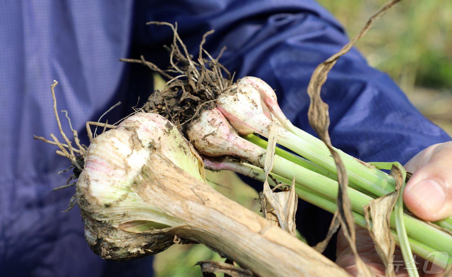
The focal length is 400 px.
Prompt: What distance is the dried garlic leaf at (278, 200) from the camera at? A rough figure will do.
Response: approximately 7 inches

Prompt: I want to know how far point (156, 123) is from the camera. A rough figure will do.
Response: approximately 7 inches

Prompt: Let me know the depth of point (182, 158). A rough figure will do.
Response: approximately 7 inches

